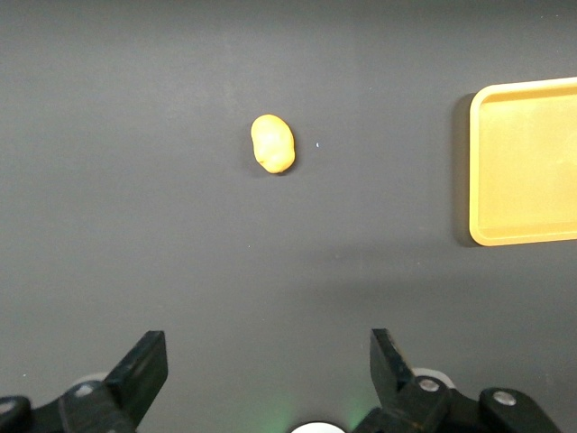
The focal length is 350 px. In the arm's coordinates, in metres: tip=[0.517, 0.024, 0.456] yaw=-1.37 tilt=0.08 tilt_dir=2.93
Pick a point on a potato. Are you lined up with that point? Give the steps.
Potato: at (272, 143)
Going straight down, the gripper lands at: (293, 213)
Gap right in the picture ≈ -0.030 m
Gap up in the picture ≈ 0.118 m
Picture right, in the arm's axes = (cos(yaw), sin(yaw)) = (cos(-1.37), sin(-1.37)) = (0.199, -0.980)
Picture up, in the arm's axes = (-sin(yaw), cos(yaw)) = (0.980, 0.199)
Move = gap right · picture right + gap up · picture up = -0.030 · (0.199, -0.980) + 0.118 · (0.980, 0.199) = (0.110, 0.053) m
New position = tip + move = (0.517, 0.024) + (0.110, 0.053) = (0.627, 0.077) m
Length of the move = √(0.110² + 0.053²) = 0.122 m
Lined up (within 0.02 m)? 0.122 ≥ 0.02, so no
